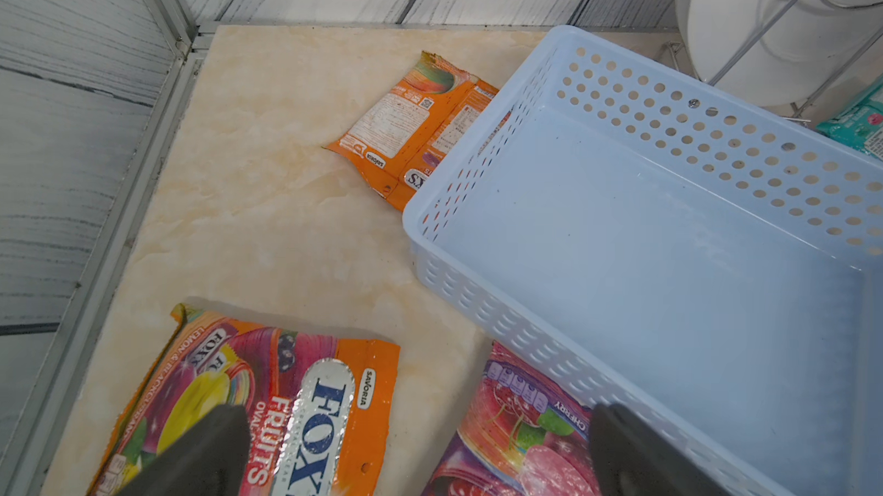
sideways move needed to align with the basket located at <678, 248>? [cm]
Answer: right 23 cm
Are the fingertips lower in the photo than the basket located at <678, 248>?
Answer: yes
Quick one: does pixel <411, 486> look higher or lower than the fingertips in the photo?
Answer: lower
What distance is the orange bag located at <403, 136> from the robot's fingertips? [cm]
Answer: 27 cm
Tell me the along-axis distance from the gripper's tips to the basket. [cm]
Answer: 20 cm
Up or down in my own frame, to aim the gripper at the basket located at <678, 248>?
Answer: down
